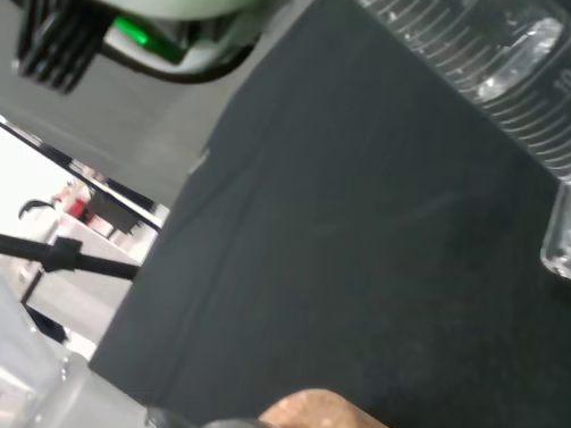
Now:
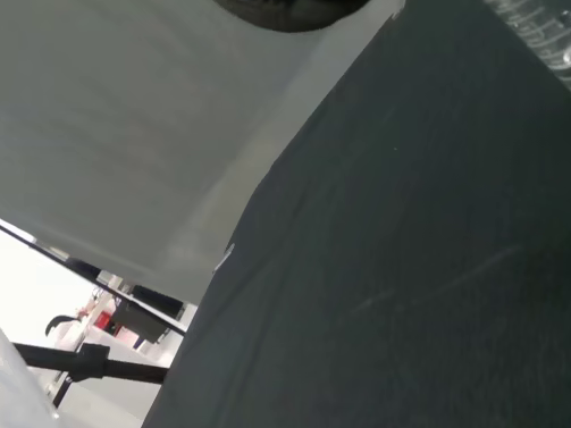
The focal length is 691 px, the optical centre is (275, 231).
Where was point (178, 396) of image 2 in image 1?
[146, 294]
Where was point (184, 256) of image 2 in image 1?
[160, 152]
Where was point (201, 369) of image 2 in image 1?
[169, 271]
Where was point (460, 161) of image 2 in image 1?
[424, 101]
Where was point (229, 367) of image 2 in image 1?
[196, 272]
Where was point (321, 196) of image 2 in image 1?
[296, 115]
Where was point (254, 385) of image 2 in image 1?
[217, 292]
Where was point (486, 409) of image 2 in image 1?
[410, 337]
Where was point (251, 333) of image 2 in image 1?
[218, 242]
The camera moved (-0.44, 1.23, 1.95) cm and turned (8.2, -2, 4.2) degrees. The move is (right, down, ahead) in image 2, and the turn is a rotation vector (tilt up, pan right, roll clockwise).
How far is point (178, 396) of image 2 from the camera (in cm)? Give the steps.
In image 1: (146, 294)
Lens distortion: small
Without the rotation = (146, 294) rotated by (-8.2, 2, -4.2) degrees = (177, 404)
Shift in y = 404 - 396 = 8 px, too small to triangulate
Estimated depth: about 57.7 cm
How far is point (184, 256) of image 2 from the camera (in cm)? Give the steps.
In image 1: (160, 152)
Lens distortion: small
Without the rotation = (160, 152) rotated by (-8.2, 2, -4.2) degrees = (183, 259)
Shift in y = 259 - 256 = 3 px, too small to triangulate
Estimated depth: about 203.1 cm
